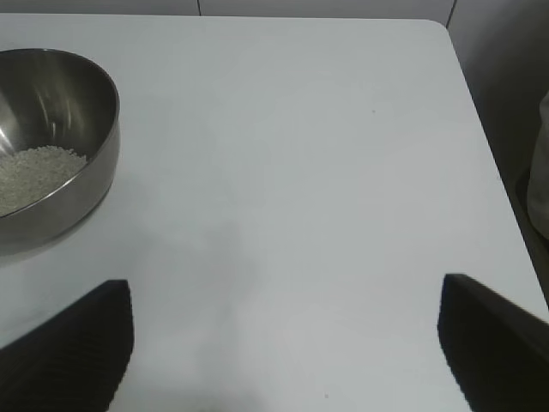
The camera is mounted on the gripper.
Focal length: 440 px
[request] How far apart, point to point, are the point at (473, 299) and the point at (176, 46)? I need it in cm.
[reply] 58.5 cm
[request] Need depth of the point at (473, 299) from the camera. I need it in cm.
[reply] 10.3 cm
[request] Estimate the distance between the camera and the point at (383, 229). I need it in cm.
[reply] 40.9 cm
